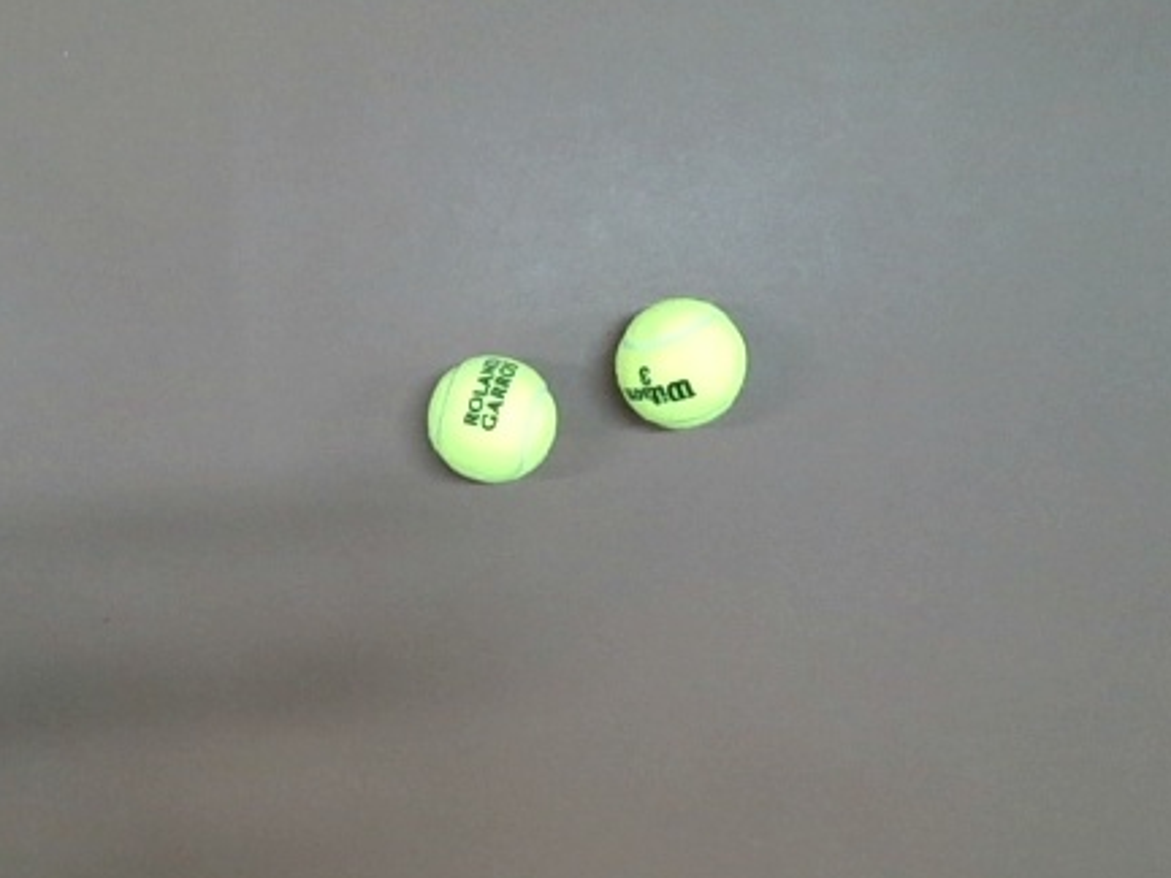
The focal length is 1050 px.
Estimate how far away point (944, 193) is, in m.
0.570
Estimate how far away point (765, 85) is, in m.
0.561
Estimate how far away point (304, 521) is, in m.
0.612
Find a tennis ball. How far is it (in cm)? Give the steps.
Location: (681, 348)
Edges: (616, 363), (746, 363)
Size in the image = 746 - 616 = 130 px
Physical size ≈ 6.6 cm
Depth = focal length * physical size / size in the image = 1050 * 6.6 / 130 = 53.3 cm
